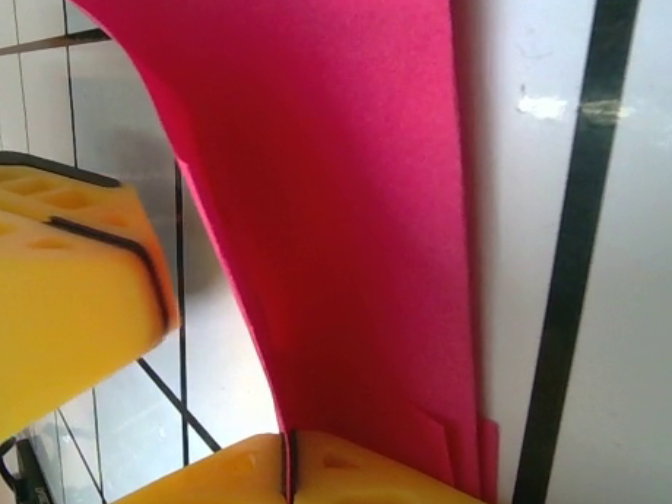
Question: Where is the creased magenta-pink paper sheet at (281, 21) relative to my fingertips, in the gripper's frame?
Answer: 2 millimeters to the left, then 65 millimeters up, then 18 millimeters forward

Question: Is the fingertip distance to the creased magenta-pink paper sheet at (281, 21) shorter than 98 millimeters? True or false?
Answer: true

